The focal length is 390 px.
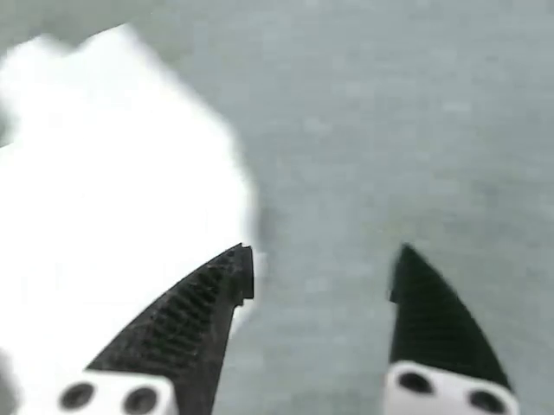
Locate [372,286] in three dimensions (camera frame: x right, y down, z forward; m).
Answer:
(0.068, 0.056, 0.265)

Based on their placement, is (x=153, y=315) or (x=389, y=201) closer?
(x=153, y=315)

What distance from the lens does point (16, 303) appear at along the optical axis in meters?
0.245

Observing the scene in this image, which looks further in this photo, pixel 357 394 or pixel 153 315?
pixel 357 394

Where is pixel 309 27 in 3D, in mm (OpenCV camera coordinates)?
(25, -118, 264)

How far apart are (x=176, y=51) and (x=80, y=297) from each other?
0.168m

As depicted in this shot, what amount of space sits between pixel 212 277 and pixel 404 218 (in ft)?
0.609

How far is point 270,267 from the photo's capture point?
25.8 centimetres

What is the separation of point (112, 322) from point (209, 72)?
0.564ft

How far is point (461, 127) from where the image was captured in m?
0.273

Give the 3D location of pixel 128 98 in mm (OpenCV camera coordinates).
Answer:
(-91, -67, 252)

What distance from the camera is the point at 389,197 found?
0.267 m

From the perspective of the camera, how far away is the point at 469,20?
0.275 m

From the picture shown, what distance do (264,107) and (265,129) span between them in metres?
0.014

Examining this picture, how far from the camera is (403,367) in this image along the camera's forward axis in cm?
7.7

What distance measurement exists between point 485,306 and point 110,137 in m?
0.275

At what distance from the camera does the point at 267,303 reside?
25.7 centimetres

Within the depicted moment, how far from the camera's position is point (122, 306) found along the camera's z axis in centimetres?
24.9

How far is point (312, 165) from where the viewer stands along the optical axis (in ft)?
0.859

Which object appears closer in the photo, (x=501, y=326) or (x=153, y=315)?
(x=153, y=315)

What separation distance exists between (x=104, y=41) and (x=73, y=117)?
5.3 centimetres
